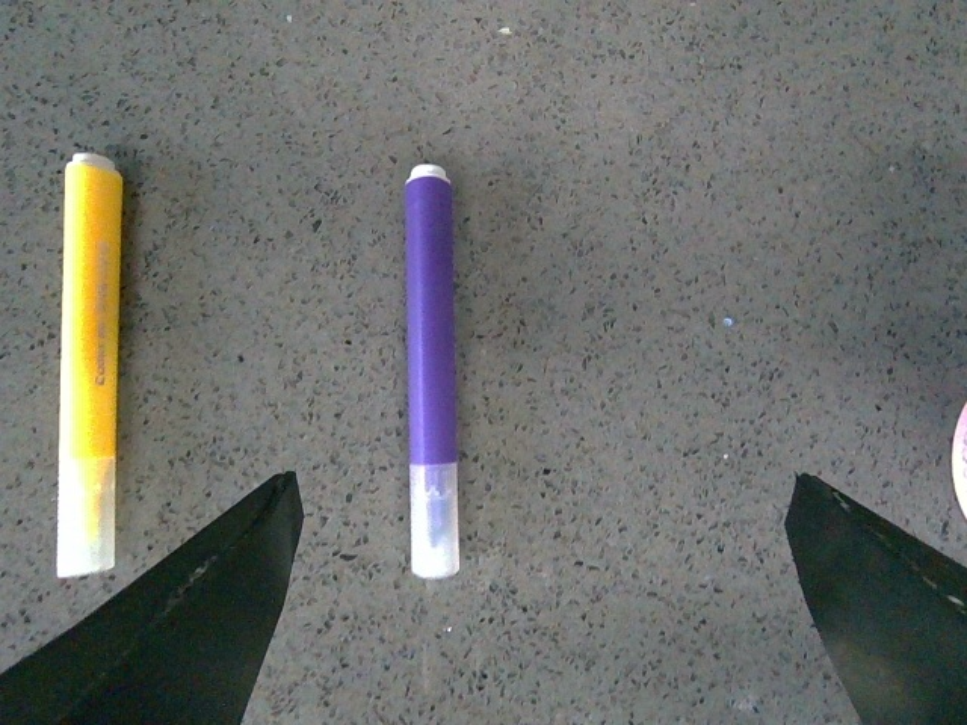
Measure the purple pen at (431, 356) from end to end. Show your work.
Actual size ≈ 13.1 cm
Edge pixels: (428, 165), (435, 577)
Size in the image = √((435 − 428)² + (577 − 165)²) = 412 px
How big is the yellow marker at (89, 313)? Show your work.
Actual size ≈ 13.2 cm
Edge pixels: (85, 573), (93, 155)
Size in the image = √((93 − 85)² + (573 − 155)²) = 418 px
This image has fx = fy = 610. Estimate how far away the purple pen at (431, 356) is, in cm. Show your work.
Depth = focal length × actual size / size in the image = 610 × 13.1 / 412 = 19.4 cm
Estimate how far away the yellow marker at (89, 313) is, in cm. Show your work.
Depth = focal length × actual size / size in the image = 610 × 13.2 / 418 = 19.3 cm
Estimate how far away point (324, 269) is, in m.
0.204
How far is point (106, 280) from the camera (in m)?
0.191
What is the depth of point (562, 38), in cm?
21.7
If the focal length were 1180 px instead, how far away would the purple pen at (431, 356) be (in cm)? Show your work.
Depth = focal length × actual size / size in the image = 1180 × 13.1 / 412 = 37.5 cm
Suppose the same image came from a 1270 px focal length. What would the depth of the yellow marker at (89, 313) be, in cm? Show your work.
Depth = focal length × actual size / size in the image = 1270 × 13.2 / 418 = 40.1 cm
